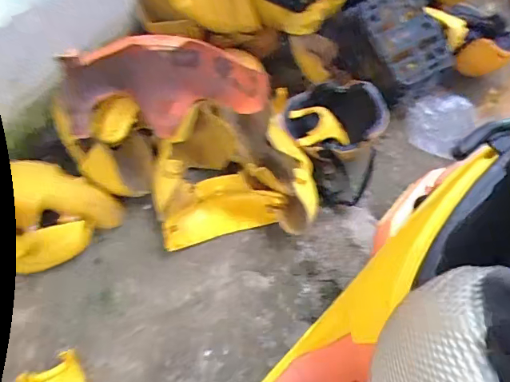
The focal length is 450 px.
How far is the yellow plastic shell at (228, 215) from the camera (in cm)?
114.1
